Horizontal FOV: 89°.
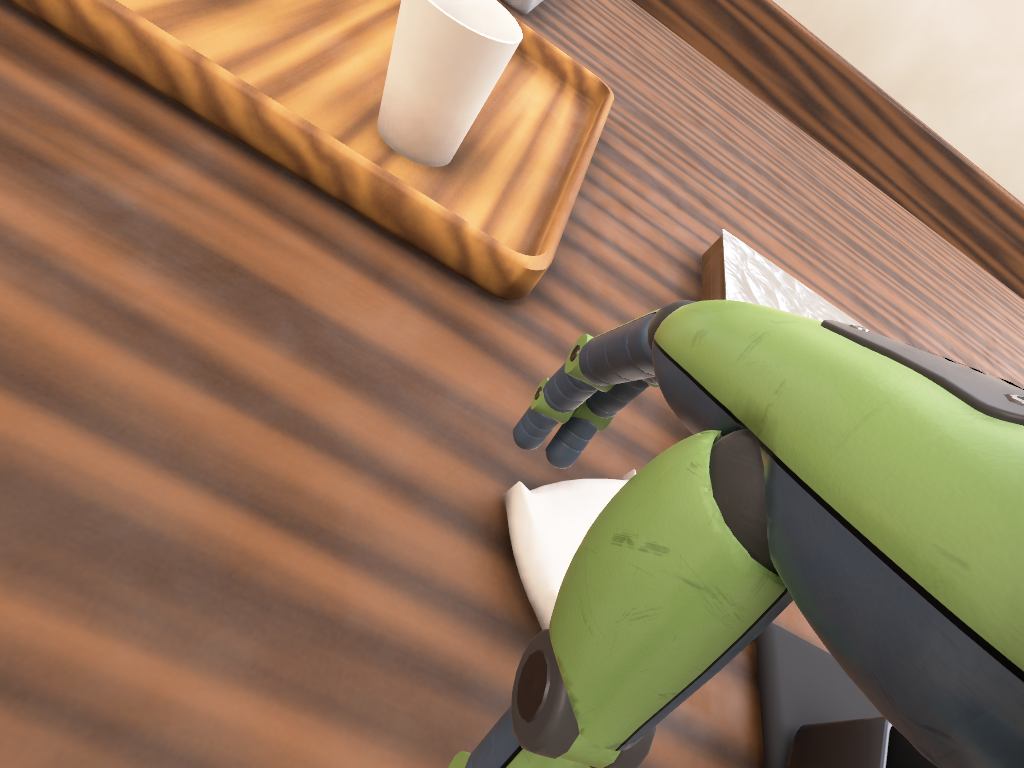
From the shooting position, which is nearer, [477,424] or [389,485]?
[389,485]

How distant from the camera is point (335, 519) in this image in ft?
0.689

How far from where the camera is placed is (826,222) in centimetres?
80.7

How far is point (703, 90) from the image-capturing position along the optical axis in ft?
2.990

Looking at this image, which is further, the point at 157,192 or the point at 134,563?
the point at 157,192

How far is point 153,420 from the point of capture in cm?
19.9

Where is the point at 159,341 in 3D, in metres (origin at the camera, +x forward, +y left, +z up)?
(0.217, 0.145, 0.018)

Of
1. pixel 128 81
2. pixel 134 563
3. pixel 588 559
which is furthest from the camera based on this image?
pixel 128 81

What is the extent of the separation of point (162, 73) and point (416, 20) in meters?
0.140

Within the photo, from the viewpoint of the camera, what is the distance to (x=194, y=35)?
325 mm

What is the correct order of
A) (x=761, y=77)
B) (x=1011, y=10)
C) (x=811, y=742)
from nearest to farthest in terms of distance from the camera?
(x=811, y=742) → (x=761, y=77) → (x=1011, y=10)

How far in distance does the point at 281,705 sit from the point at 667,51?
3.637ft

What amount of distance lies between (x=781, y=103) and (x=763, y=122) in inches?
28.03

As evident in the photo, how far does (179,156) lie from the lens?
0.277m

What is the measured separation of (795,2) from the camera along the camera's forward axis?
1723 mm

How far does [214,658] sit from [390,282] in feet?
0.646

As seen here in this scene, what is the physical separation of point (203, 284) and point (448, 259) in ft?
0.434

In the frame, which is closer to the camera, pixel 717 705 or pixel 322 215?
pixel 717 705

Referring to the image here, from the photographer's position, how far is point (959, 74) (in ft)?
5.717

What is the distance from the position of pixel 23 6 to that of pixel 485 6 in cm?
25.2

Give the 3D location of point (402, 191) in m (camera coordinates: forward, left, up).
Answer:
(0.295, 0.062, 0.108)

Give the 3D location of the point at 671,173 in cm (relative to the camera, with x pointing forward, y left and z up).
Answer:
(60.9, -18.5, 24.4)

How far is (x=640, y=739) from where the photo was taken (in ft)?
0.304
